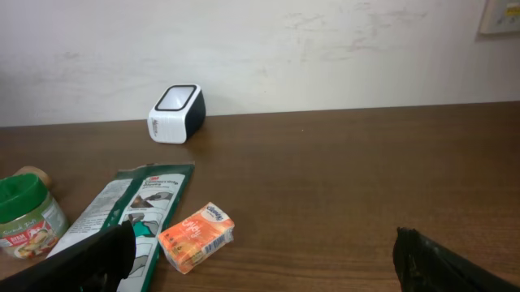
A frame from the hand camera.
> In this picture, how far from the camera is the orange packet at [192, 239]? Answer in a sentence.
It's roughly 28 cm from the lens.
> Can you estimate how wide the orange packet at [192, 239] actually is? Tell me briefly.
5 cm, roughly.
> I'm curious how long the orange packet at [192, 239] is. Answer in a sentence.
It's 8 cm long.
